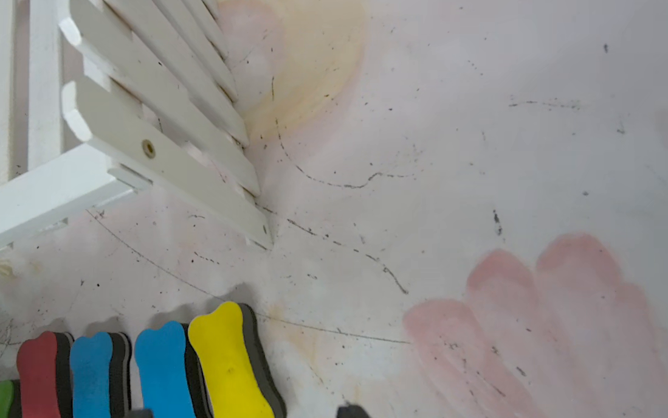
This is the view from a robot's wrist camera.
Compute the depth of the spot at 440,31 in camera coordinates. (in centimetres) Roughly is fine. 28 cm
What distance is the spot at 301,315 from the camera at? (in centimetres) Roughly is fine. 25 cm
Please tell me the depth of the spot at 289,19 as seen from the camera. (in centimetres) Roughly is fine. 31 cm
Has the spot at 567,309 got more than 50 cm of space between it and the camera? no
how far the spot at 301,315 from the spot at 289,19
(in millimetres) 202 mm
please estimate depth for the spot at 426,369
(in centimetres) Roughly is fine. 23 cm
